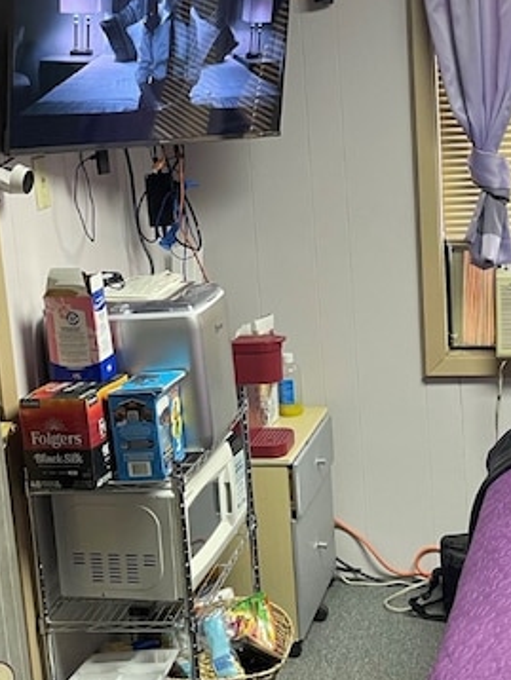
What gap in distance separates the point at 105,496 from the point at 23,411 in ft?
0.93

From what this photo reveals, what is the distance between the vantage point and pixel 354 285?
3819 millimetres

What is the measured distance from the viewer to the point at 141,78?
9.72 feet

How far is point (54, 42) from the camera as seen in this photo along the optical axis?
8.66 ft

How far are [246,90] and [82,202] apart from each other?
1.88 feet

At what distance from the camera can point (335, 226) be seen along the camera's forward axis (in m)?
3.79

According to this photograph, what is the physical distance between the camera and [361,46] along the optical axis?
3.65m

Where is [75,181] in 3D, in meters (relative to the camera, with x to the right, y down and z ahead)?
(-0.49, -0.43, 3.24)

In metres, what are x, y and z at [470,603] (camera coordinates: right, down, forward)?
(0.41, 0.51, 2.25)

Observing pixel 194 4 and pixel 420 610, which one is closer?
pixel 194 4

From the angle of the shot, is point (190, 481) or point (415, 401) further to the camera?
point (415, 401)

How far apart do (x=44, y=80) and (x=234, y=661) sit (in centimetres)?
149

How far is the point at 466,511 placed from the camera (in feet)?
12.8

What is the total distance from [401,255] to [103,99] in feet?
4.18

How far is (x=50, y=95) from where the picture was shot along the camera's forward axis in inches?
105

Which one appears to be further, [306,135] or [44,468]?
[306,135]

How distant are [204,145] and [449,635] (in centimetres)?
212

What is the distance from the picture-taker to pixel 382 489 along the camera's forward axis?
393 centimetres

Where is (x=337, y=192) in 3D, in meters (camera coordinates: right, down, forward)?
(0.26, -0.48, 3.77)

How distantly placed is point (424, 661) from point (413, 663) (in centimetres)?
3

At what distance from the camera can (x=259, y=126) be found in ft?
11.4
